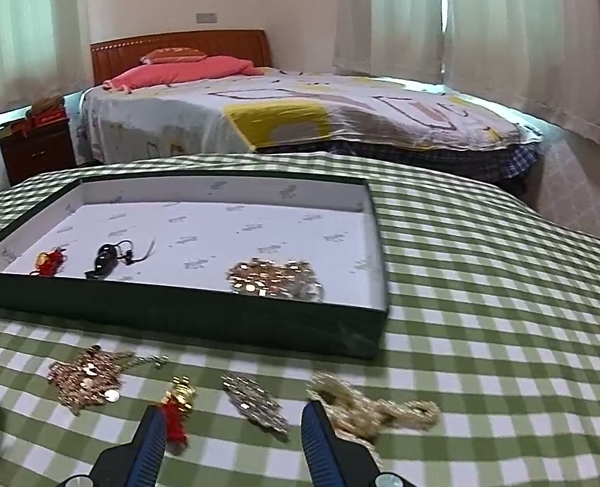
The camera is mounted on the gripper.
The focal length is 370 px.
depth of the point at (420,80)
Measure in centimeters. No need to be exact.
Approximately 172 cm.
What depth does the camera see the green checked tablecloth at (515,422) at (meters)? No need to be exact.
It's roughly 0.16 m from the lens.
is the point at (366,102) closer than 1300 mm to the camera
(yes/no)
yes
